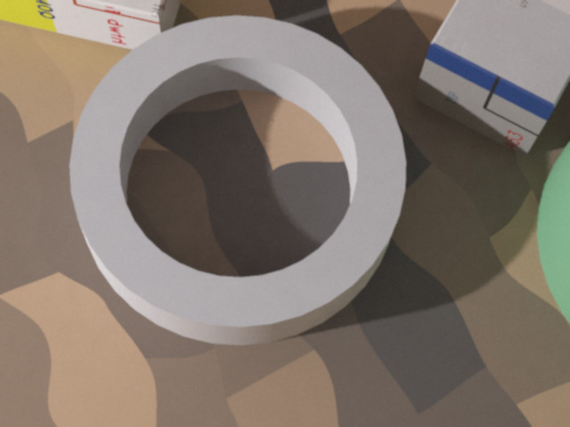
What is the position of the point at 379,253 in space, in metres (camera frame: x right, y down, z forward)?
(0.030, 0.013, 0.360)

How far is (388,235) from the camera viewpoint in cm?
36.2

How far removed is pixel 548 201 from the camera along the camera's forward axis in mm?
379

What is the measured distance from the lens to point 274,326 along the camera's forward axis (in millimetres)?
356

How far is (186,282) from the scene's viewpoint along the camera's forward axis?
1.164ft

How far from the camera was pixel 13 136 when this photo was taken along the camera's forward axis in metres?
0.40

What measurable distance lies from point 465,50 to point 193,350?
0.13 meters

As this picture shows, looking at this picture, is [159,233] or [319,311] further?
[159,233]

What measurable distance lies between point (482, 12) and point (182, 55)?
9.9cm

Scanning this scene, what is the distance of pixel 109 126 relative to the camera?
0.37 m

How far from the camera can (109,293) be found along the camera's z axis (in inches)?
14.87

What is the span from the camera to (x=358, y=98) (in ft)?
1.24

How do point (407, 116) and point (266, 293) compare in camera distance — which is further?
point (407, 116)

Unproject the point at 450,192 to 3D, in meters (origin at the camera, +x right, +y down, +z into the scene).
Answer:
(0.056, -0.007, 0.394)

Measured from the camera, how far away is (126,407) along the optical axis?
1.198 feet

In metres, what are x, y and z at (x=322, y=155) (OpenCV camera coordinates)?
(0.013, -0.020, 0.397)

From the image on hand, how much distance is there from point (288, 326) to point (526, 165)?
0.10 meters

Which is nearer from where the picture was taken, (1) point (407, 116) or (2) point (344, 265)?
(2) point (344, 265)

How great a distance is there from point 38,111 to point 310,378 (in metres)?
0.13

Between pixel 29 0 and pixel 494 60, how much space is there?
157mm
